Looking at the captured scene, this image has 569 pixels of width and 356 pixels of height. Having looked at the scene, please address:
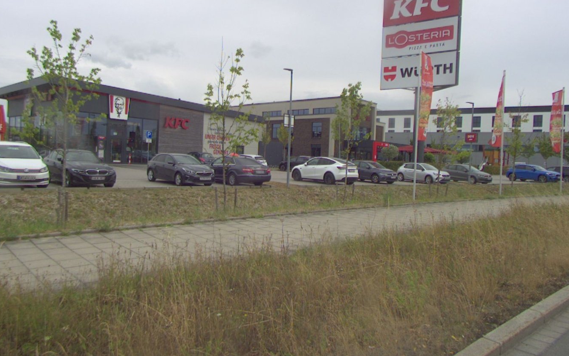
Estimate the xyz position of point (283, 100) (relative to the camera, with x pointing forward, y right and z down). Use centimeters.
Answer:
(6569, -26, -1151)

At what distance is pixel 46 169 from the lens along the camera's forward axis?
14448 millimetres

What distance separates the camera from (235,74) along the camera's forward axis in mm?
13347

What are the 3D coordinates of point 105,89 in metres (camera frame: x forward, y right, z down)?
(33.89, -14.92, -7.08)

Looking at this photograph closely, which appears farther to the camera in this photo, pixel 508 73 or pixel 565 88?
pixel 565 88

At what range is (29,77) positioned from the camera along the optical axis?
9.79m

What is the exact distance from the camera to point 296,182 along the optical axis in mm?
24863

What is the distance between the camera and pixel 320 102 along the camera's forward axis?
6149 centimetres

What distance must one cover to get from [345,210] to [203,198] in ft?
24.7

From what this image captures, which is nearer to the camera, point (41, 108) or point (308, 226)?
point (308, 226)

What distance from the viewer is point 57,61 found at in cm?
1015

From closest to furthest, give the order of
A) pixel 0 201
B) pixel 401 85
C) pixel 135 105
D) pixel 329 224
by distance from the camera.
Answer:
pixel 329 224
pixel 0 201
pixel 135 105
pixel 401 85

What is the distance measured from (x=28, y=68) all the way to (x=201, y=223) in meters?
6.04

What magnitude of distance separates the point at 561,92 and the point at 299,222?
28025 mm

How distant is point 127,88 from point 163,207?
23.7m

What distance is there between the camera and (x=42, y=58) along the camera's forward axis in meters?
9.80

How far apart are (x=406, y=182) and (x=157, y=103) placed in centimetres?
2269

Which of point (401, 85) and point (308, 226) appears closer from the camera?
point (308, 226)

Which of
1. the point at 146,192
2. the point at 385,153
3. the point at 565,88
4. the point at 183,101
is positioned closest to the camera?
the point at 146,192

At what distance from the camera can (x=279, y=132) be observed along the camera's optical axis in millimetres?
45537

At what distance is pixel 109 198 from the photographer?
14.6 metres

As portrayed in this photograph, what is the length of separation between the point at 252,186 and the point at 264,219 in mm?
11290

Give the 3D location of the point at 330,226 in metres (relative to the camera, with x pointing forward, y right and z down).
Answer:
(8.77, 0.91, 0.95)
